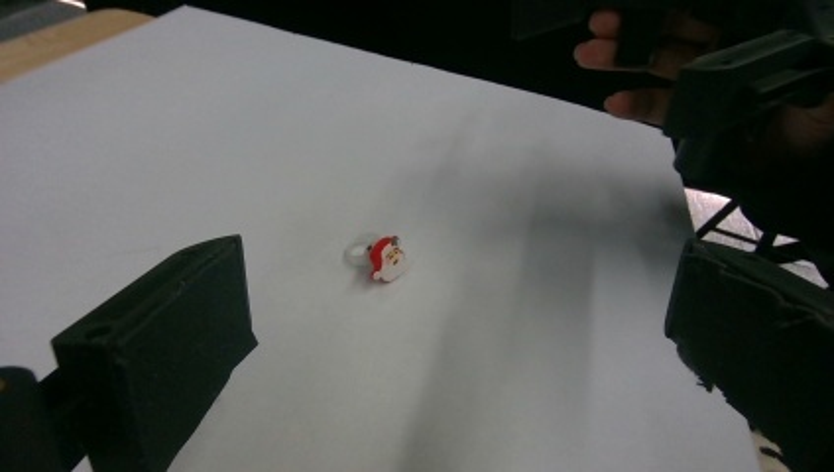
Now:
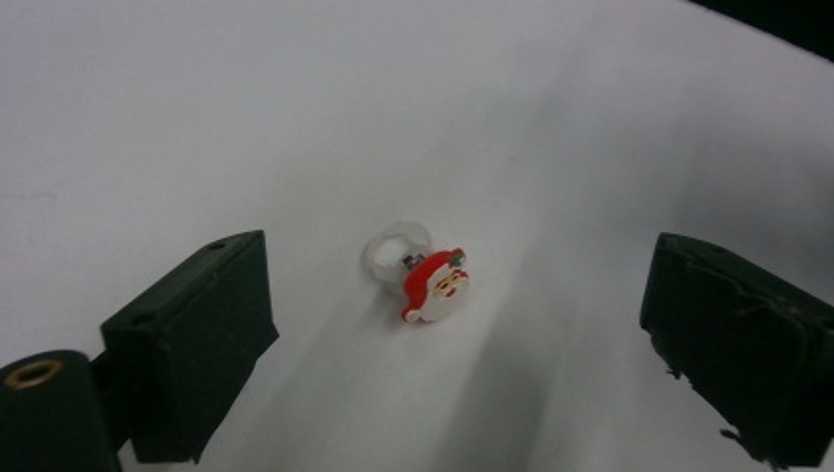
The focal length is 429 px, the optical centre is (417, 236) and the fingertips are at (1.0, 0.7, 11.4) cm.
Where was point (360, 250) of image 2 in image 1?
[341, 252]
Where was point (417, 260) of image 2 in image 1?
[373, 244]
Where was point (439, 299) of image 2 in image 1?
[390, 266]
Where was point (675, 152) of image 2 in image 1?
[524, 185]
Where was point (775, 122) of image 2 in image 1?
[585, 160]
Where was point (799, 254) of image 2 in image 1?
[604, 231]
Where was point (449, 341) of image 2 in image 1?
[400, 291]
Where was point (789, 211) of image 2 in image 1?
[597, 209]
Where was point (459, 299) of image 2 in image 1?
[401, 268]
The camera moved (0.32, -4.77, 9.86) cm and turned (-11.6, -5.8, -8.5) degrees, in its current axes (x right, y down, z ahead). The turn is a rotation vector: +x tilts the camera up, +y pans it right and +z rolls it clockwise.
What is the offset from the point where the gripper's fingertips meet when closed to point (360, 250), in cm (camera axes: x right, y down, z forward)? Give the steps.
Same point in image 1: (341, 252)
Lens distortion: small
Without the rotation = (341, 252) rotated by (11.6, 5.8, 8.5) degrees = (389, 157)
Shift in y = 157 - 250 = -93 px
Pixels from centre = 157 - 236 = -79 px
Depth = (focal length * move down - pixels from centre * move ahead) / shift = (429 * (-4.77) - (-79) * 9.86) / (-93) = (-2046.33 - (-778.94)) / (-93) = -1267.39 / (-93) = 13.6 cm
Right of the camera = (x - centre x) * depth / focal length = (360 - 417) * 13.6 / 429 = -1.8 cm
Down from the camera = (y - centre y) * depth / focal length = (250 - 236) * 13.6 / 429 = 0.4 cm
From the fingertips = (right, down, depth) - fingertips = (-1.8, 0.4, 13.6) - (1.0, 0.7, 11.4) = (-2.8, -0.3, 2.2) cm
If I closed now, would that point be between the fingertips? no
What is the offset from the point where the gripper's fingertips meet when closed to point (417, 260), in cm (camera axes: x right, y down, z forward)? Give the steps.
Same point in image 1: (373, 244)
Lens distortion: small
Without the rotation = (373, 244) rotated by (11.6, 5.8, 8.5) degrees = (422, 153)
Shift in y = 153 - 260 = -107 px
Pixels from centre = 153 - 236 = -83 px
Depth = (focal length * move down - pixels from centre * move ahead) / shift = (429 * (-4.77) - (-83) * 9.86) / (-107) = (-2046.33 - (-818.38)) / (-107) = -1227.95 / (-107) = 11.5 cm
Right of the camera = (x - centre x) * depth / focal length = (417 - 417) * 11.5 / 429 = 0.0 cm
Down from the camera = (y - centre y) * depth / focal length = (260 - 236) * 11.5 / 429 = 0.6 cm
From the fingertips = (right, down, depth) - fingertips = (0.0, 0.6, 11.5) - (1.0, 0.7, 11.4) = (-1.0, -0.1, 0.1) cm
If I closed now, would that point be between the fingertips? yes
